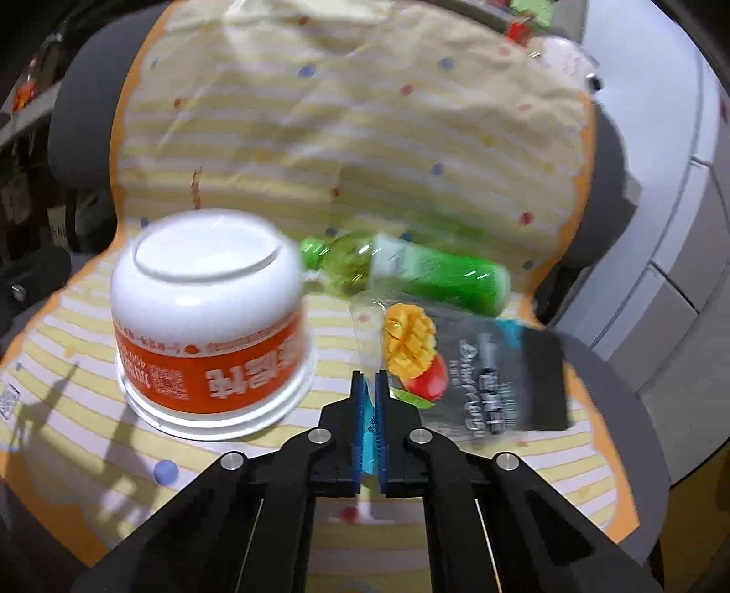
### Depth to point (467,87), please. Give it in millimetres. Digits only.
202

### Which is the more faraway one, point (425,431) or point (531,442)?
point (531,442)

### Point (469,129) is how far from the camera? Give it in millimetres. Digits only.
223

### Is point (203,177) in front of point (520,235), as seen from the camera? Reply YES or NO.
YES

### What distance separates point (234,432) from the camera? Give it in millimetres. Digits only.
126

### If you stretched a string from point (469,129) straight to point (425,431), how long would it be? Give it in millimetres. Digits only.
272

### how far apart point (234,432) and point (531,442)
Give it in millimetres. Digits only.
209

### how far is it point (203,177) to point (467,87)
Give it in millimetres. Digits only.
287

